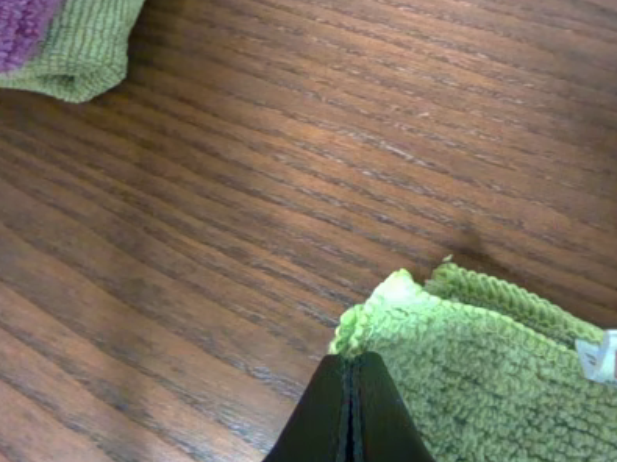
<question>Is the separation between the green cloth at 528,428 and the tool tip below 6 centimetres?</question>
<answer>yes</answer>
